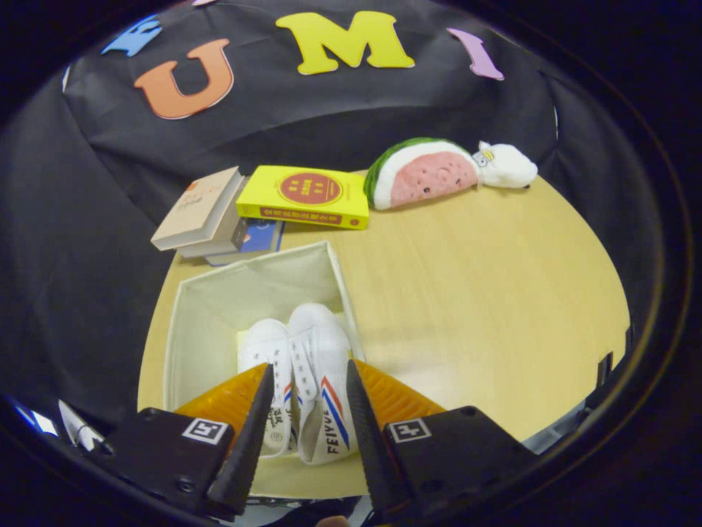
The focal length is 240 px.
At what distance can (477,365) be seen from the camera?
0.892 ft

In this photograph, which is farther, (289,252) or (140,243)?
(140,243)

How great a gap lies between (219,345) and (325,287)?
17.4 centimetres

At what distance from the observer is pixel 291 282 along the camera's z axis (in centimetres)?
27.4

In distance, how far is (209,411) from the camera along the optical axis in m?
0.070

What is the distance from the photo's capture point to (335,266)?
217mm

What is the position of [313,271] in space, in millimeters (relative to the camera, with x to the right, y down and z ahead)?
(-43, 10, 266)

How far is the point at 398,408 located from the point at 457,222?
1.547ft

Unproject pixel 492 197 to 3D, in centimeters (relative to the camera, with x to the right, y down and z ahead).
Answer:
(38.2, -19.7, 51.5)

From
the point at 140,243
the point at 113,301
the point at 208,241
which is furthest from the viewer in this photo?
the point at 140,243

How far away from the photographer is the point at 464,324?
1.055ft

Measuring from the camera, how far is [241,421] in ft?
0.229

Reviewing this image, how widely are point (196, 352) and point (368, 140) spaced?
2.366 feet

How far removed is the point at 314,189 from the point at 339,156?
26.8 centimetres

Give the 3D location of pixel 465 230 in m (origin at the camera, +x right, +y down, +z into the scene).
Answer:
(0.243, -0.078, 0.450)

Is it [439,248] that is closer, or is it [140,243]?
[439,248]

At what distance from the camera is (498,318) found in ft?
1.031

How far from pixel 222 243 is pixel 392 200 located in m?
0.360

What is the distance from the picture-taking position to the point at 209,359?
23.3 centimetres

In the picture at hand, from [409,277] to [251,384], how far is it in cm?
33.2

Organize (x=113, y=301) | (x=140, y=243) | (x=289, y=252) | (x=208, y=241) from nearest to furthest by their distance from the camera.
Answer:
(x=289, y=252), (x=208, y=241), (x=113, y=301), (x=140, y=243)

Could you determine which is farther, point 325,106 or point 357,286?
point 325,106

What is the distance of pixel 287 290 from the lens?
11.23 inches
